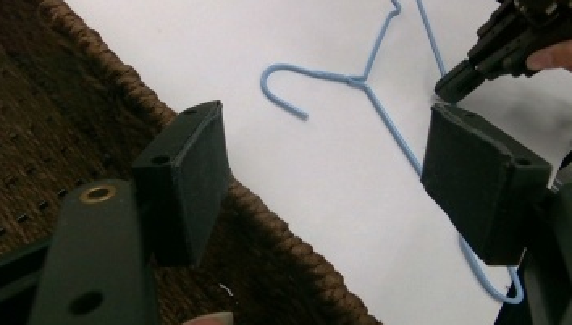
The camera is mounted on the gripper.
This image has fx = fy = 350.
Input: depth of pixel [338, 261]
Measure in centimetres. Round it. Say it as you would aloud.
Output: Twenty-three centimetres
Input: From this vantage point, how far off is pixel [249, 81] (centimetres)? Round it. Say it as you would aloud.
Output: Thirty centimetres
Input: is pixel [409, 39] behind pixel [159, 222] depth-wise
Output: Yep
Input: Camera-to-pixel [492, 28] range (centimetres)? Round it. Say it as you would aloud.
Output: Thirty-two centimetres
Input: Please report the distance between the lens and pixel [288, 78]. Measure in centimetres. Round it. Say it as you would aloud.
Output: Thirty-one centimetres
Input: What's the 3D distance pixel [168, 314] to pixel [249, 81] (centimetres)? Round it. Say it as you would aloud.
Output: Nineteen centimetres
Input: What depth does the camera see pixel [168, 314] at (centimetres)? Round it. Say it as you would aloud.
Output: Nineteen centimetres
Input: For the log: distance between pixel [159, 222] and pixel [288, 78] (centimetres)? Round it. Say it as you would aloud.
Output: Twenty-five centimetres
